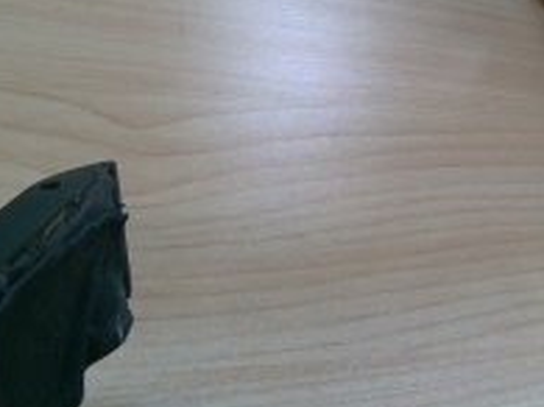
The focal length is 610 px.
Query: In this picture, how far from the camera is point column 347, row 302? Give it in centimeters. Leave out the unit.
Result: 16.1
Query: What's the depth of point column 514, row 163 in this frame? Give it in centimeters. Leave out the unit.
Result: 21.7
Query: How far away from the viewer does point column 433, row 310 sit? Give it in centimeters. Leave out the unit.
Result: 16.4
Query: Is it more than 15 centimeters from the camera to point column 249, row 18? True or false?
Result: True
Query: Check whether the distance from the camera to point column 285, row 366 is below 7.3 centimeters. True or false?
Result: False
